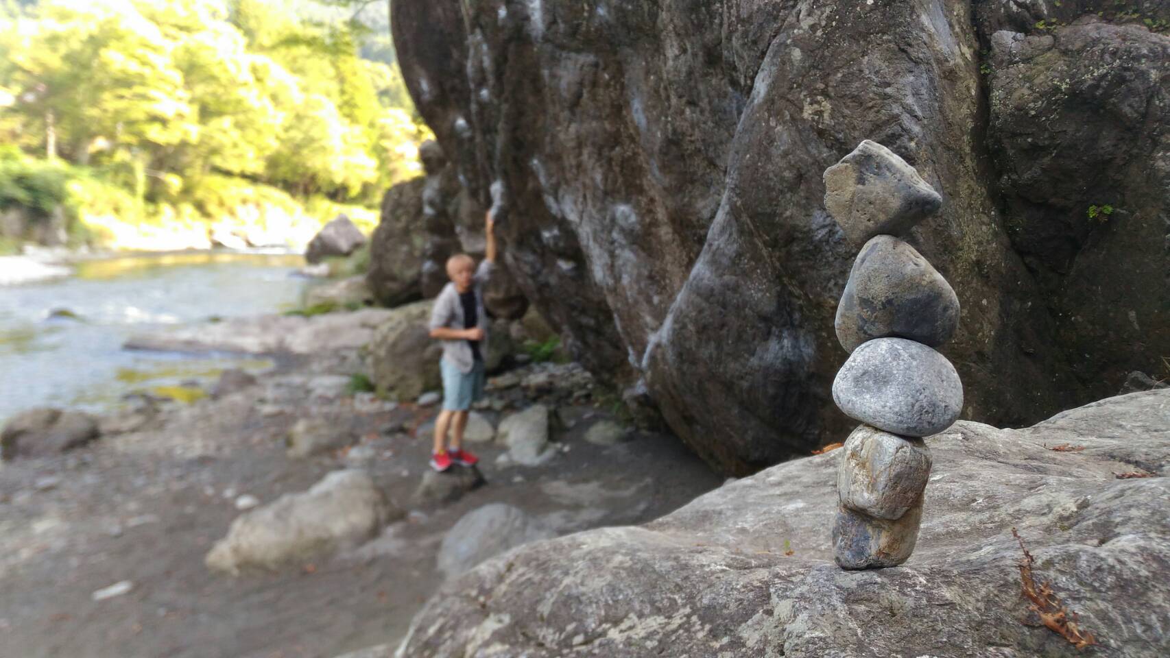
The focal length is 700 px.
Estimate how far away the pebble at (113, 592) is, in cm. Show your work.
Endpoints: (92, 597), (133, 584)
Physical size ≈ 35.5 cm
Size in the image = √((133 - 92)² + (597 - 584)²) = 43 px
Depth = focal length × physical size / size in the image = 700 × 35.5 / 43 = 577.9 cm
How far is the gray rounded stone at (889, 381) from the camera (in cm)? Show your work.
Endpoints: (831, 388), (962, 387)
Physical size ≈ 36.0 cm
Size in the image = √((962 - 831)² + (388 - 387)²) = 131 px
Depth = focal length × physical size / size in the image = 700 × 36.0 / 131 = 192.4 cm
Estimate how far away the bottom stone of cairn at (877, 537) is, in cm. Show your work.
Endpoints: (832, 537), (917, 537)
Physical size ≈ 24.4 cm
Size in the image = 917 - 832 = 85 px
Depth = focal length × physical size / size in the image = 700 × 24.4 / 85 = 200.9 cm
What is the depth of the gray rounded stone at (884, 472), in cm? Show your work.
Endpoints: (841, 463), (926, 485)
Physical size ≈ 24.0 cm
Size in the image = √((926 - 841)² + (485 - 463)²) = 88 px
Depth = focal length × physical size / size in the image = 700 × 24.0 / 88 = 190.9 cm
